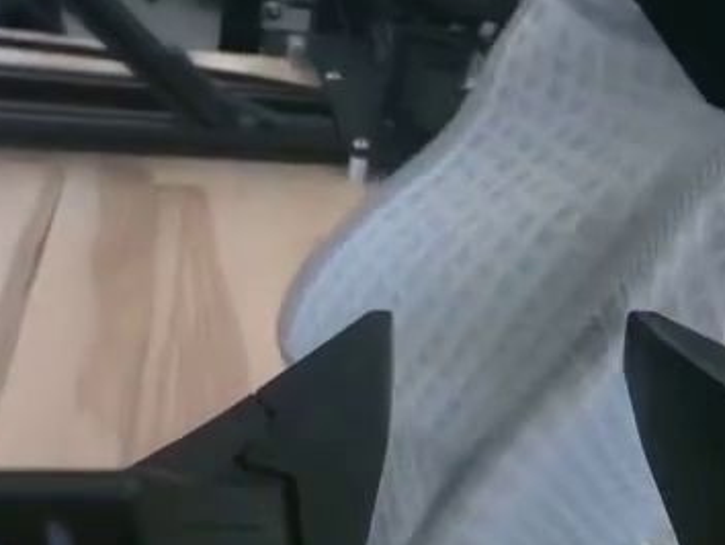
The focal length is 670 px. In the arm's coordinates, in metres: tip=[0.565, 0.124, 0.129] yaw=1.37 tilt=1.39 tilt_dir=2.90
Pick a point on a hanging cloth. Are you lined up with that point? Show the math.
Hanging cloth: at (578, 238)
Where the gripper would land if lowered vertically: below the image
Gap right in the image ≈ 0.014 m
Gap up in the image ≈ 0.027 m
Image right, in the arm's axes = (cos(yaw), sin(yaw)) = (cos(1.37), sin(1.37)) = (0.199, 0.980)
Image up, in the arm's axes = (-sin(yaw), cos(yaw)) = (-0.980, 0.199)
Move = gap right · image right + gap up · image up = 0.014 · (0.199, 0.980) + 0.027 · (-0.980, 0.199) = (-0.024, 0.019) m
Target = tip + move = (0.565, 0.124) + (-0.024, 0.019) = (0.541, 0.143) m
Length of the move = √((-0.024)² + 0.019²) = 0.031 m
Lined up (within 0.02 m)? 0.031 ≥ 0.02, so no
